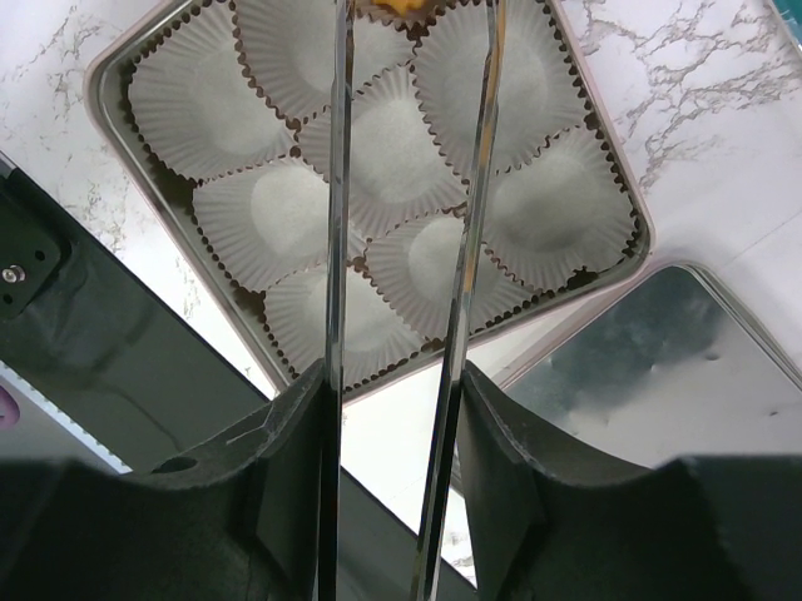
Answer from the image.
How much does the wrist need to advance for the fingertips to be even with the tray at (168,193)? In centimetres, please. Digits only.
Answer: 11
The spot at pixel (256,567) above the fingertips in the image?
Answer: no
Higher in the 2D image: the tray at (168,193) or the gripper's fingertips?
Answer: the tray at (168,193)
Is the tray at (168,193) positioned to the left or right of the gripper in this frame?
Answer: left
